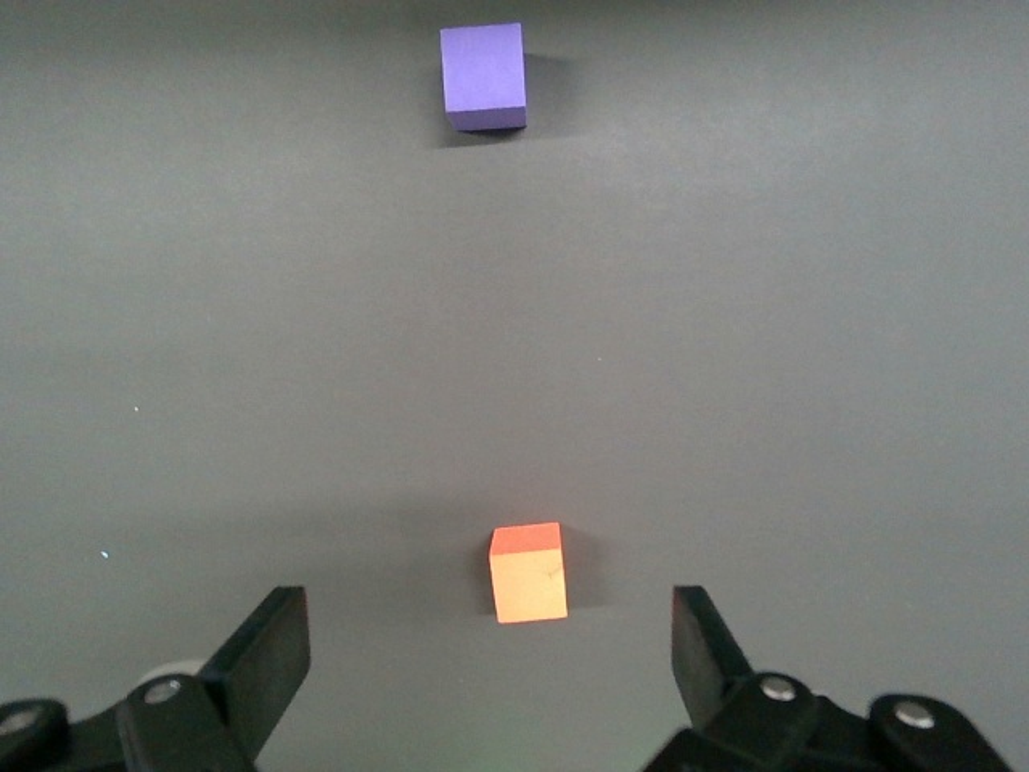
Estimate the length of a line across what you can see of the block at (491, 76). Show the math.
Real span ≈ 5.9 cm
Edge pixels: (444, 80), (523, 75)
Span in the image = √((523 - 444)² + (80 - 75)²) = 79 px
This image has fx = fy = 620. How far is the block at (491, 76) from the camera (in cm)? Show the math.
Depth = focal length × real span / span in the image = 620 × 5.9 / 79 = 46.3 cm
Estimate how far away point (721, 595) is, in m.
0.586
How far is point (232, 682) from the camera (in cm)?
11.5
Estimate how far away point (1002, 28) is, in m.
0.499
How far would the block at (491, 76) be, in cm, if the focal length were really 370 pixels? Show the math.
Depth = focal length × real span / span in the image = 370 × 5.9 / 79 = 27.6 cm
